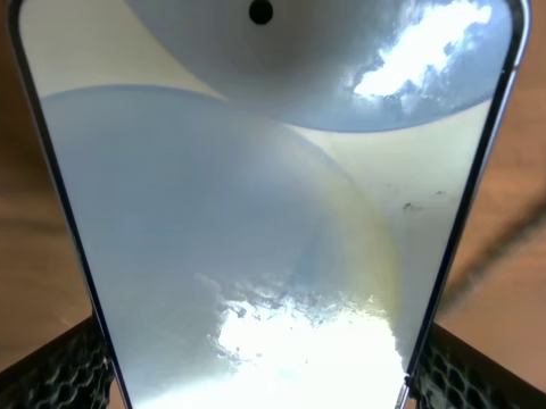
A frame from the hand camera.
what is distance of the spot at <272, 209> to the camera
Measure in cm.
About 6.5 cm from the camera.
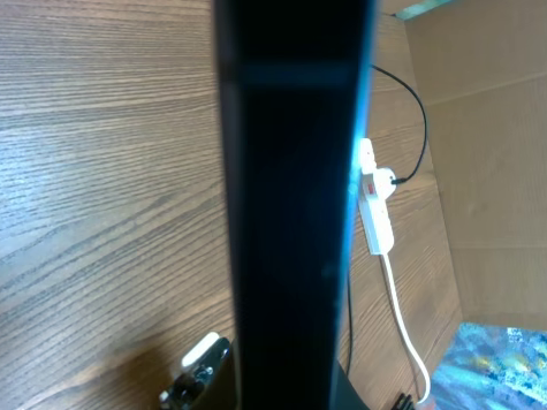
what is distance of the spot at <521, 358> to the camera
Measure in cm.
About 95.5 cm from the camera.
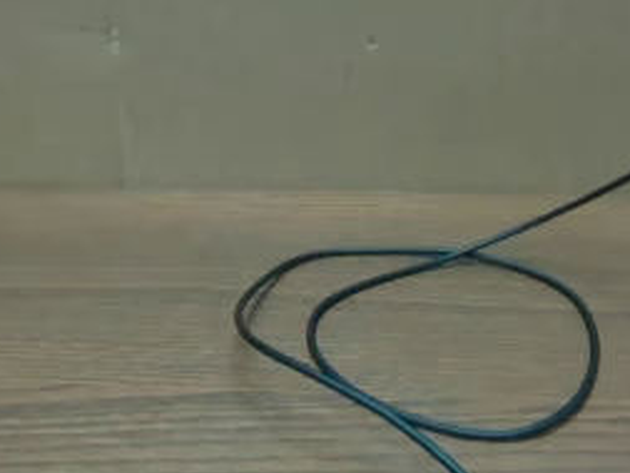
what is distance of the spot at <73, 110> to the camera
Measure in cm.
About 60.6 cm from the camera.
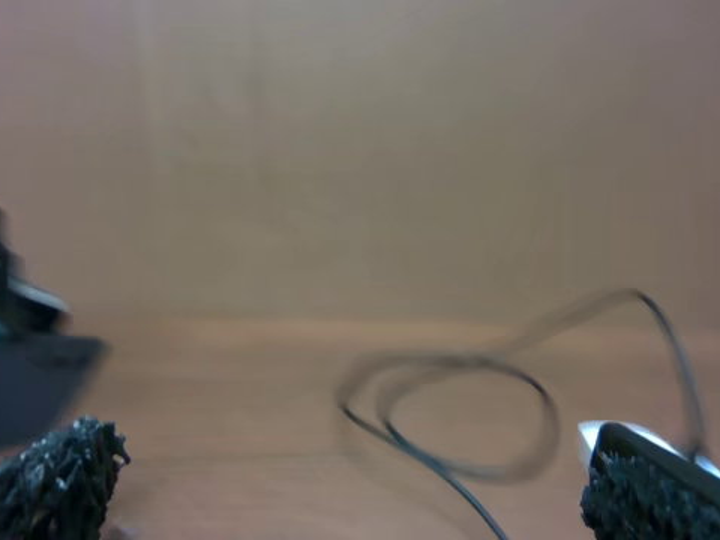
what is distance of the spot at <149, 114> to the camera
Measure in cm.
About 57.9 cm from the camera.
